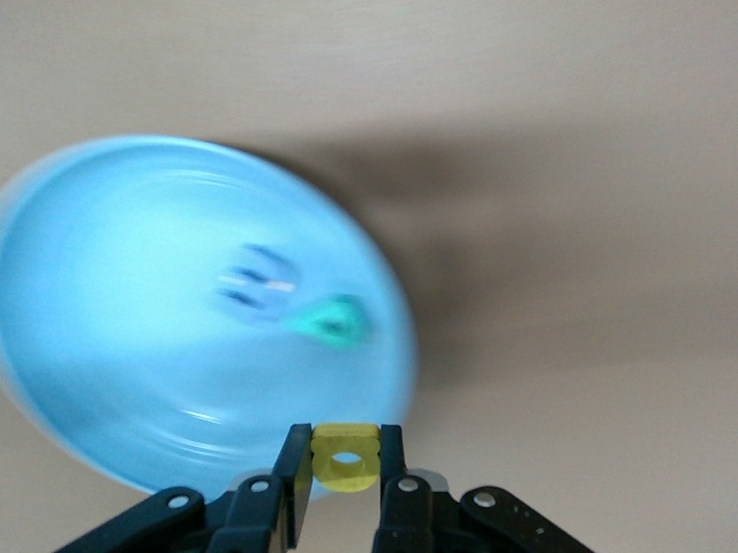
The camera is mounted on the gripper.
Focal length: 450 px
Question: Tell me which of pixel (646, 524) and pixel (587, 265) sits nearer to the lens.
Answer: pixel (587, 265)

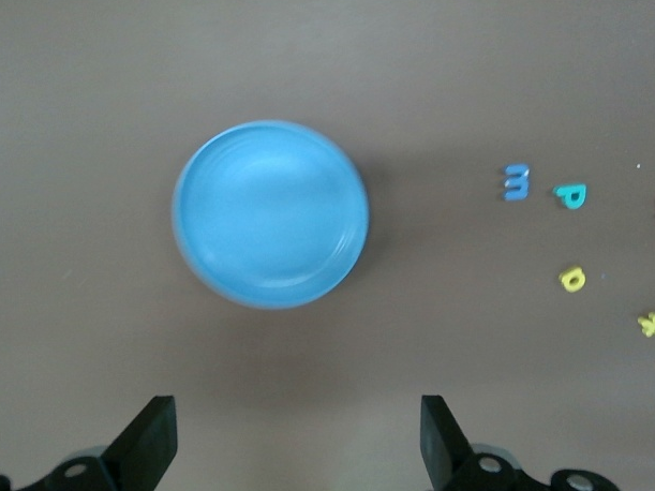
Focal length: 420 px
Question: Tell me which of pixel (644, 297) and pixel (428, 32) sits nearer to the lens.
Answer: pixel (428, 32)

